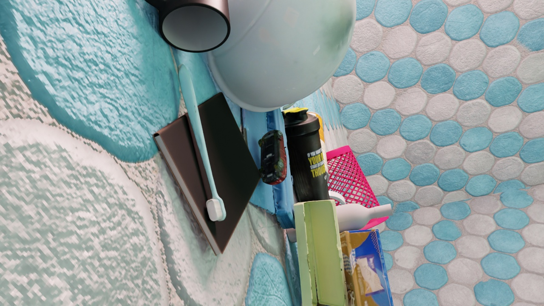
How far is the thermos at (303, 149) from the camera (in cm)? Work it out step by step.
Opposite edges: (299, 107), (312, 200)
Real size parallel to the image plane ~ 20.7 cm
Size in the image = sqrt((312 - 299)**2 + (200 - 107)**2) = 94 px
Focal length ~ 390 px
Depth = focal length * real size / size in the image = 390 * 20.7 / 94 = 85.9 cm
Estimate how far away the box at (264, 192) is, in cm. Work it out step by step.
Opposite edges: (272, 111), (283, 228)
Real size parallel to the image plane ~ 20.7 cm
Size in the image = sqrt((283 - 272)**2 + (228 - 111)**2) = 118 px
Depth = focal length * real size / size in the image = 390 * 20.7 / 118 = 68.4 cm
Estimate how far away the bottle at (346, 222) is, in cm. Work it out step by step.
Opposite edges: (285, 230), (392, 209)
Real size parallel to the image plane ~ 20.4 cm
Size in the image = sqrt((392 - 285)**2 + (230 - 209)**2) = 109 px
Depth = focal length * real size / size in the image = 390 * 20.4 / 109 = 73.0 cm
